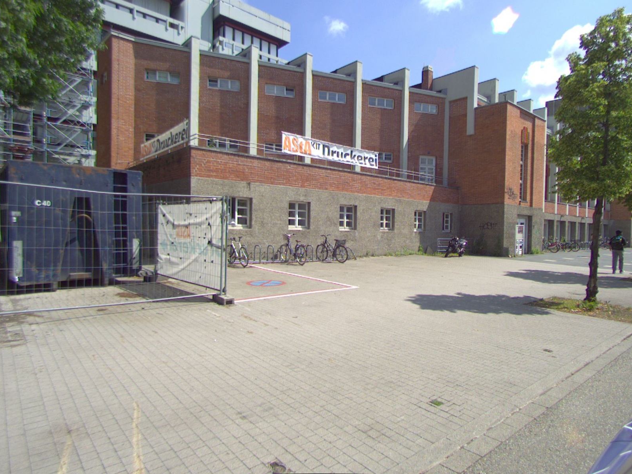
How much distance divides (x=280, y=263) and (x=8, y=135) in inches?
935

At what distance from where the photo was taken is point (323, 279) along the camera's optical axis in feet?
36.0

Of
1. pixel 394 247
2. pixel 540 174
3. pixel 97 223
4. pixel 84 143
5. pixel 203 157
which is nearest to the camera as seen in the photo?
pixel 97 223

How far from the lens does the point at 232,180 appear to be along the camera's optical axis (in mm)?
14763

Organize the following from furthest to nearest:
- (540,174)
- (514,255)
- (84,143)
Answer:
1. (84,143)
2. (540,174)
3. (514,255)

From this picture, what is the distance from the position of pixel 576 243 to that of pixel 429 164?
1857 centimetres

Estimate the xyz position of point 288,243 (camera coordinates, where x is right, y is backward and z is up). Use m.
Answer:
(-1.09, -15.68, -0.24)

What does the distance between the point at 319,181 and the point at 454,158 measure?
12.4 metres

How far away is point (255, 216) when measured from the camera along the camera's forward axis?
610 inches

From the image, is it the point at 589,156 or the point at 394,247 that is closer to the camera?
the point at 589,156

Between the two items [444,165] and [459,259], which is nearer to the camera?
[459,259]

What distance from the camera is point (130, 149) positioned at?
69.4 ft

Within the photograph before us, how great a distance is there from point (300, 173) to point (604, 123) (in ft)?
35.8

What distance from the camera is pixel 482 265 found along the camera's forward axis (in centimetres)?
1654

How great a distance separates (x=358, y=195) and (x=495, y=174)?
33.0 feet

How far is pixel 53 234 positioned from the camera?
8.41m

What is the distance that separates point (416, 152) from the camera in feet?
83.8

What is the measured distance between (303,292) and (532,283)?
7.24 meters

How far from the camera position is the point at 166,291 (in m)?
8.62

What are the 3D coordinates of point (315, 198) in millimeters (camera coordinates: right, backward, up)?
(-22, -17387, 1665)

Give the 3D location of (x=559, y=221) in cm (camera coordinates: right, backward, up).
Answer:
(2240, -3571, 136)

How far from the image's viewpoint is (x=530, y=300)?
8623mm

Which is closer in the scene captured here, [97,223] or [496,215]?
[97,223]
